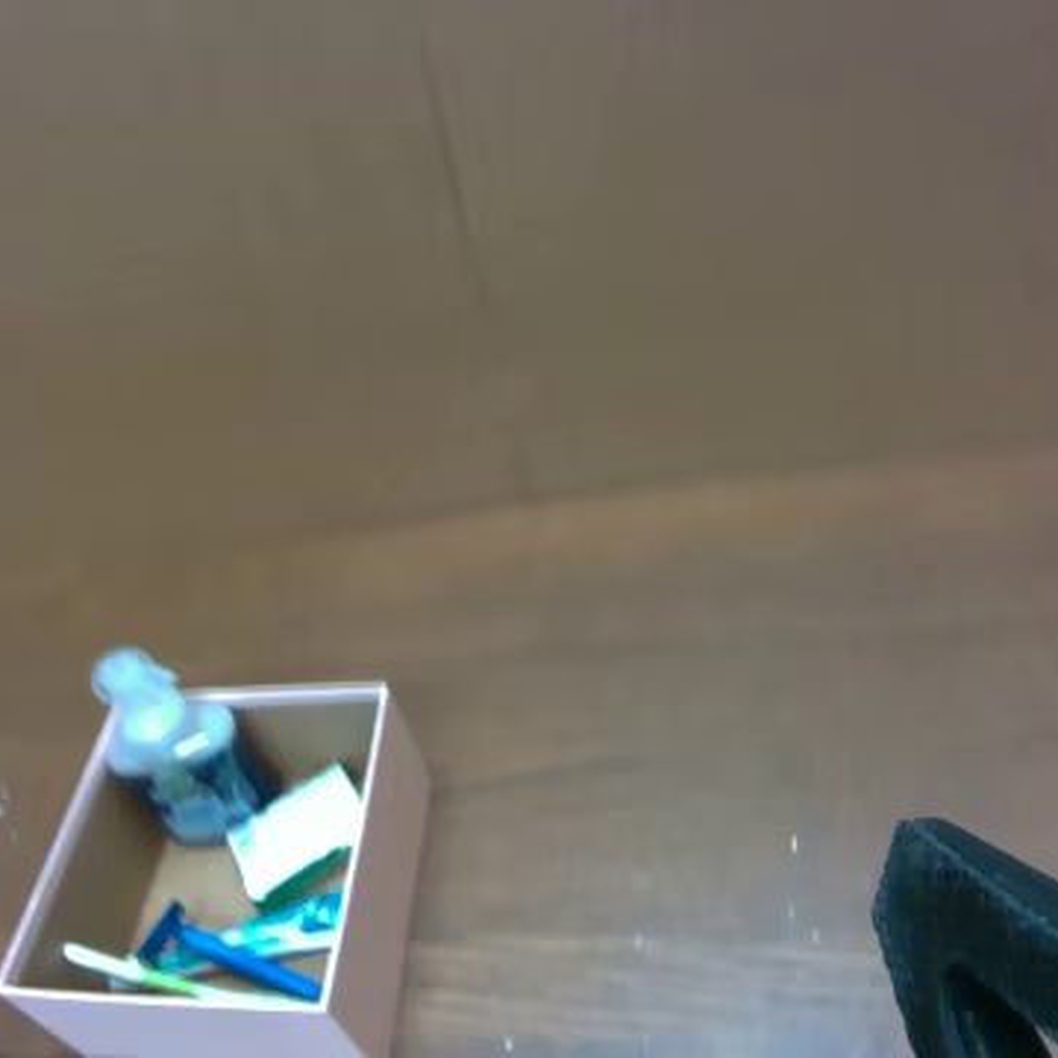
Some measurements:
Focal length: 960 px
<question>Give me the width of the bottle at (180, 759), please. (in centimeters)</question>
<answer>Approximately 7 centimeters.</answer>
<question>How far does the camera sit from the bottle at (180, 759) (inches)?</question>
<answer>Approximately 23 inches.</answer>
